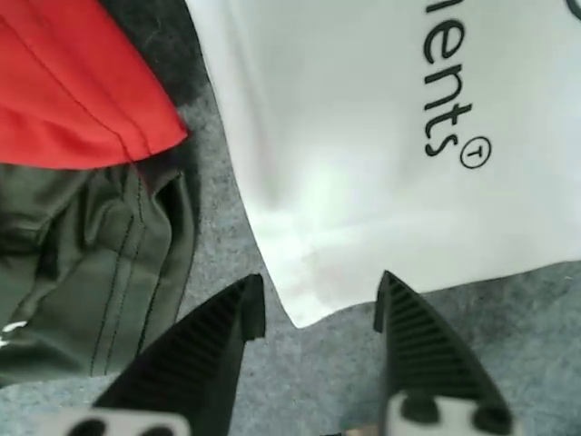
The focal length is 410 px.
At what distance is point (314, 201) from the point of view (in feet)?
0.525

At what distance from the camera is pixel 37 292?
0.524 feet

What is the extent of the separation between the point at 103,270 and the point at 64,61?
10.1 centimetres

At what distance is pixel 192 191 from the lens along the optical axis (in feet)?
0.530

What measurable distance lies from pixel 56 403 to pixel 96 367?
5.9cm

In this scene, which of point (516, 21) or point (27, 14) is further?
point (516, 21)

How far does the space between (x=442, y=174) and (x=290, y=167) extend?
0.061 metres

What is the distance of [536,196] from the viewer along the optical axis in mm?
169

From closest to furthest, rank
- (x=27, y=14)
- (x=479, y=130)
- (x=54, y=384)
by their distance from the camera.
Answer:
1. (x=27, y=14)
2. (x=479, y=130)
3. (x=54, y=384)

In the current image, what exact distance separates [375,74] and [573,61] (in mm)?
70

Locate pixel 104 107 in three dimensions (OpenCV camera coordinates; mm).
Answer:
(-46, -28, 103)

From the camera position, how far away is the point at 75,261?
160mm

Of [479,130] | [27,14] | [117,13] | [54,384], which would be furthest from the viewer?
[54,384]

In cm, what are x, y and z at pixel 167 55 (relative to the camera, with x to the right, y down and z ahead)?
(-4.0, -5.4, 13.5)

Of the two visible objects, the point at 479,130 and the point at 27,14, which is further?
the point at 479,130

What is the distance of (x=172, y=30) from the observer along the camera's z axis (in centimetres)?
13.2

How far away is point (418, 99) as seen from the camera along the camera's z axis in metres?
0.145

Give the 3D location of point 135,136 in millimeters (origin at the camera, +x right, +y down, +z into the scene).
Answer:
(-44, -24, 118)

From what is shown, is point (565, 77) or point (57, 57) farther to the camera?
point (565, 77)

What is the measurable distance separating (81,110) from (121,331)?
0.118 metres

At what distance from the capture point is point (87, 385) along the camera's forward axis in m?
0.215

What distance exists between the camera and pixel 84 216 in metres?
0.155
